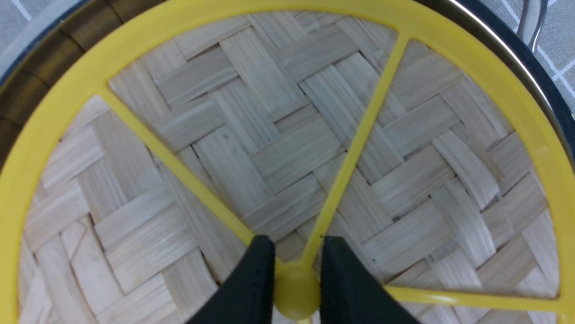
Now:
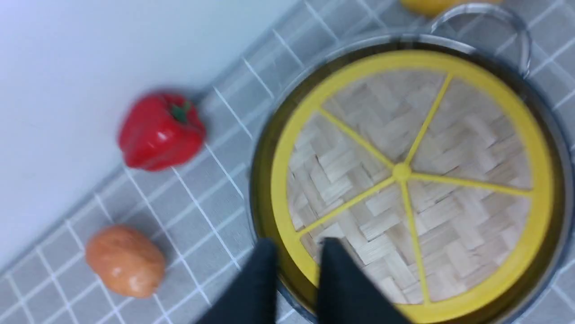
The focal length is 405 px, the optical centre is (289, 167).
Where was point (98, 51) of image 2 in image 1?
out of view
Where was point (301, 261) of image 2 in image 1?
out of view
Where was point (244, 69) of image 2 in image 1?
out of view
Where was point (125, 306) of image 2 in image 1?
out of view
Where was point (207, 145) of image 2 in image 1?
out of view
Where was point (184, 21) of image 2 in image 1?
out of view
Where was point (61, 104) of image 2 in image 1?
out of view
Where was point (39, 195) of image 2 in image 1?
out of view
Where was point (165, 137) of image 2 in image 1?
out of view
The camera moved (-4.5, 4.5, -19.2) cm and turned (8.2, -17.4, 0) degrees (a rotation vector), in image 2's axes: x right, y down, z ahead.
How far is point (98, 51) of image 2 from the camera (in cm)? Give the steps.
Match in image 1: out of view, so can't triangulate
Depth by eye ≈ 32.6 cm
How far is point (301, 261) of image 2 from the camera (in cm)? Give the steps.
Match in image 1: out of view, so can't triangulate
Depth by eye ≈ 32.1 cm
